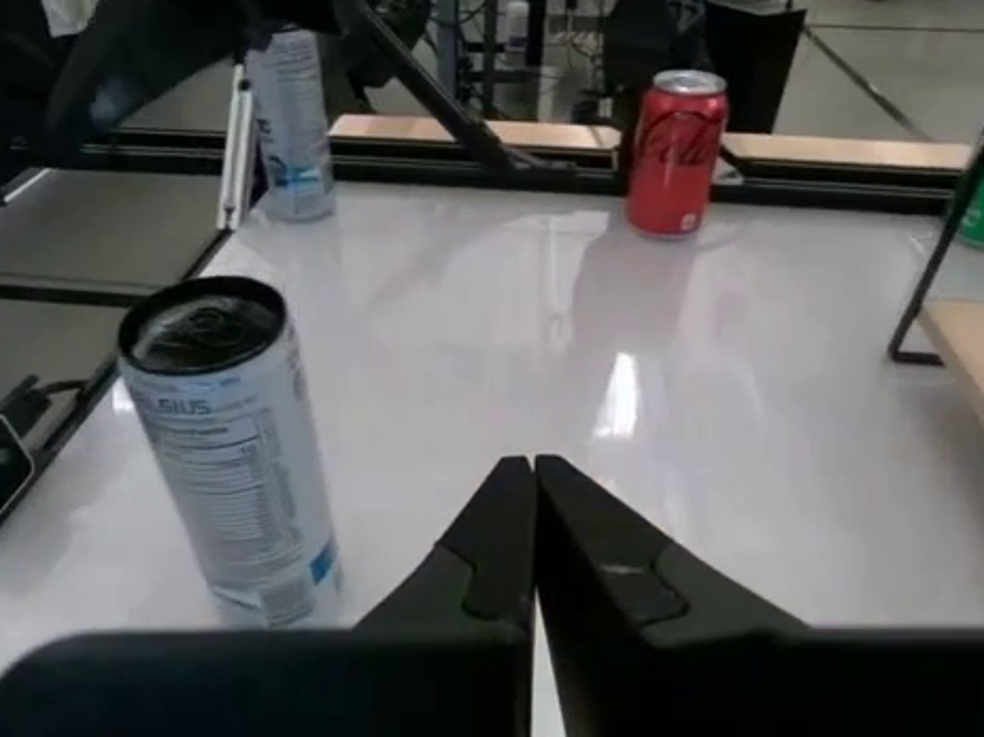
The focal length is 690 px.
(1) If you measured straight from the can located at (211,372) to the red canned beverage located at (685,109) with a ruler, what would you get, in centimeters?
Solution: Roughly 45.2 centimeters in a straight line.
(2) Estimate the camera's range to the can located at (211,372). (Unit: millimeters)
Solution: I'd estimate 206 millimeters.
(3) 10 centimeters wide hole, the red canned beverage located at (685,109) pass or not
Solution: yes
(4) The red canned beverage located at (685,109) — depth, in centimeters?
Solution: Maybe 52.6 centimeters.
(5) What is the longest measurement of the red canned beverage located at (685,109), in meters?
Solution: 0.128 meters end to end.
